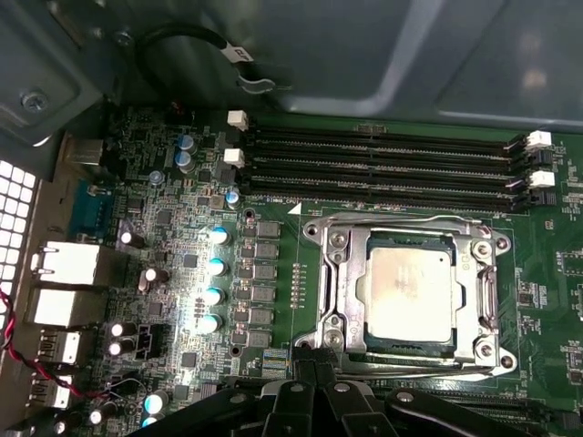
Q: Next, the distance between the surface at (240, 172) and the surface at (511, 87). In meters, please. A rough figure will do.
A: ~0.13m
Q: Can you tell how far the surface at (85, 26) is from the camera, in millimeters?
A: About 125mm.
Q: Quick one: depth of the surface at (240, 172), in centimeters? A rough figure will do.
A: 17cm from the camera.
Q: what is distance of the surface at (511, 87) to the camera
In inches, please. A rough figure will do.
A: Maybe 6in.
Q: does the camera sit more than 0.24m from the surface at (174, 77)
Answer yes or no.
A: no
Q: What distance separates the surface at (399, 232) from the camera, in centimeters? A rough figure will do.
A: Maybe 18cm.
